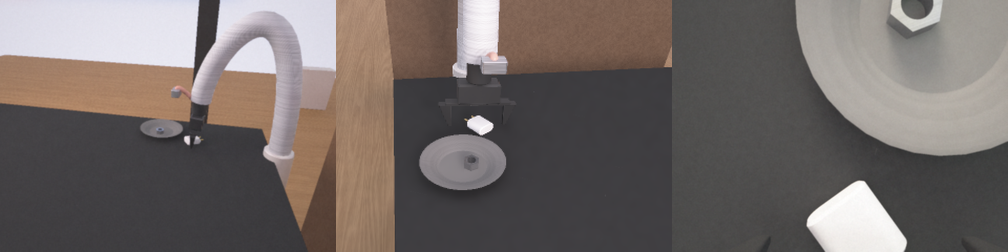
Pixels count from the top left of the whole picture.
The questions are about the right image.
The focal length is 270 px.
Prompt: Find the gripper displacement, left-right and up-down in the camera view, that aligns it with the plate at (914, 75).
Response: 2.8 centimeters right and 9.2 centimeters up, then it's aligned.

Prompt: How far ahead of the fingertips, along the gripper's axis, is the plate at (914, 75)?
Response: The plate at (914, 75): 1.0 centimeters.

